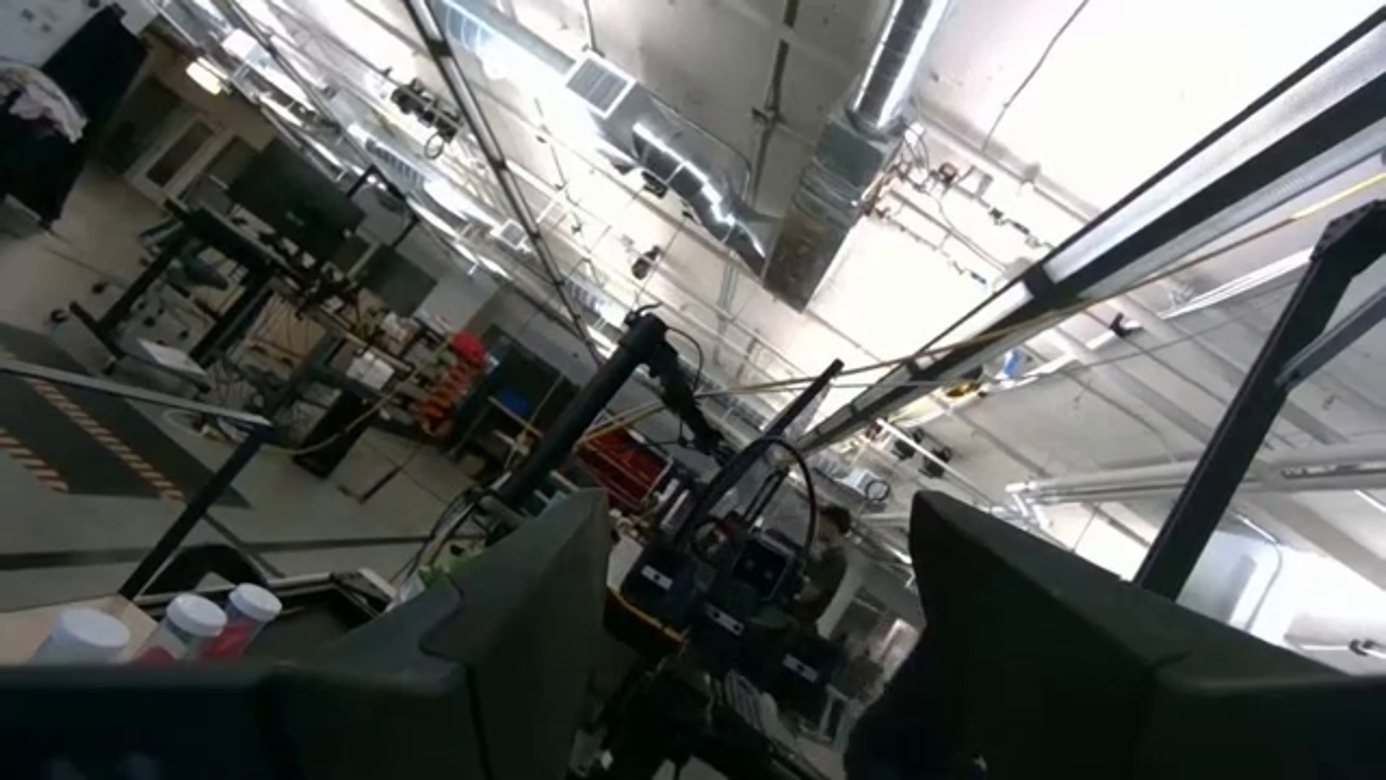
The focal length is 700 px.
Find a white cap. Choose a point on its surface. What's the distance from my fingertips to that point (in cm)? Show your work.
Where the fingertips would meet: pixel (764, 518), depth ≈ 11.0 cm
White cap: pixel (195, 614), depth ≈ 34.7 cm
Forward = object depth - fingertip depth = 34.7 - 11.0 = 23.7 cm
Right of the fingertips ≈ -26.2 cm
Down from the fingertips ≈ 9.0 cm
Distance = √(forward² + right² + down²) = √(23.7² + (-26.2)² + 9.0²) = 36.5 cm
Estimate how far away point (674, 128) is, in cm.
310.8
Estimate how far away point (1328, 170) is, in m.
1.247
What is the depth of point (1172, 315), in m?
2.543
